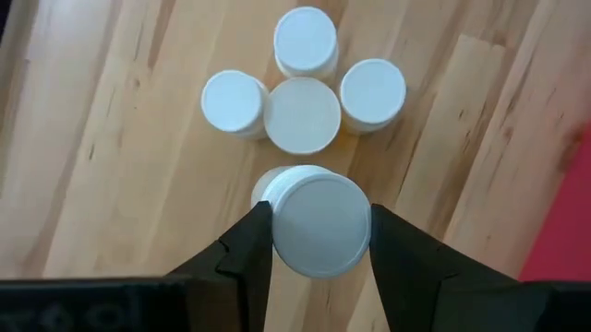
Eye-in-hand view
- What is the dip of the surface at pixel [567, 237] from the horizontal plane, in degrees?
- 82 deg
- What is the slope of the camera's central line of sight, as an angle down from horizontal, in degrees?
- 84 deg
